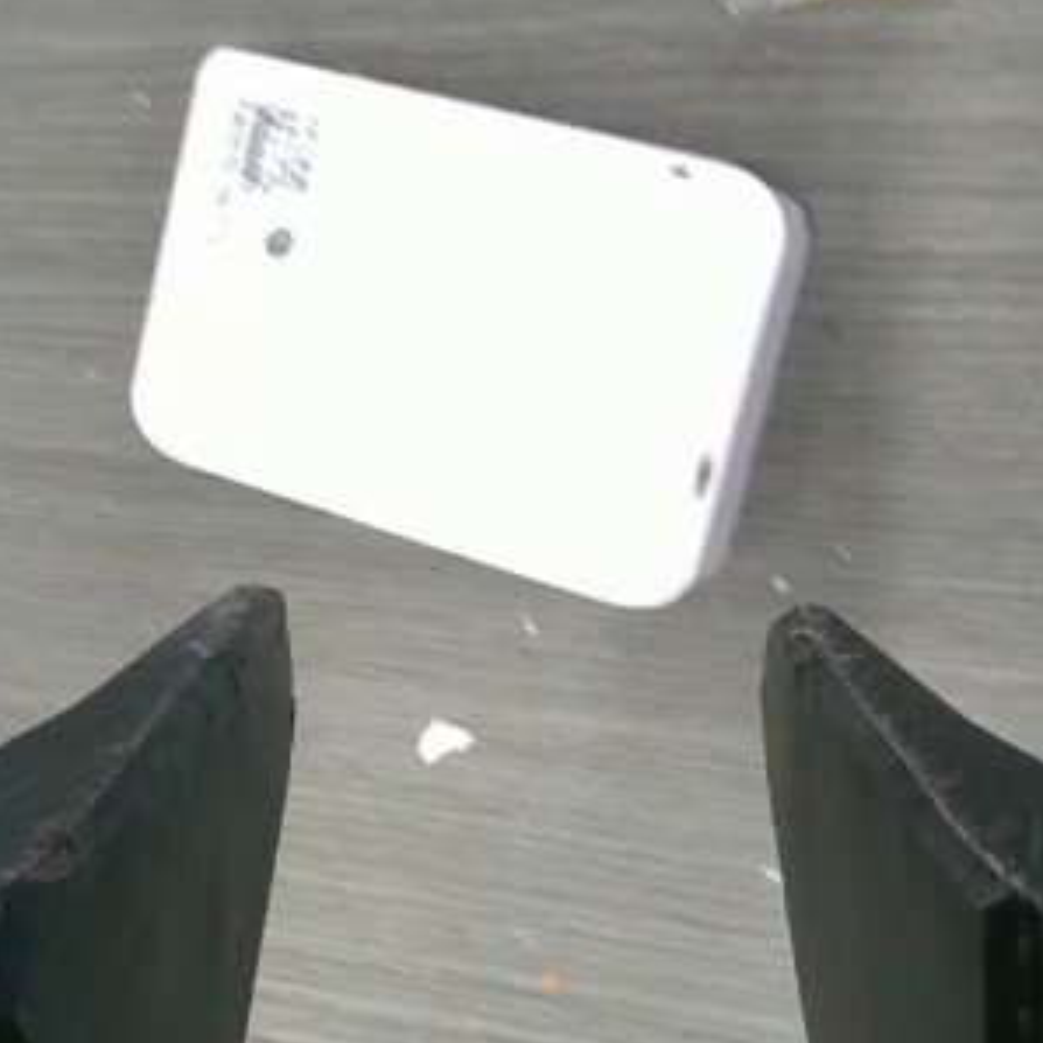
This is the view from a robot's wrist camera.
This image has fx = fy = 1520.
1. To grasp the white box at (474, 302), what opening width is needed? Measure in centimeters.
7
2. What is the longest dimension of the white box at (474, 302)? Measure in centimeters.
11
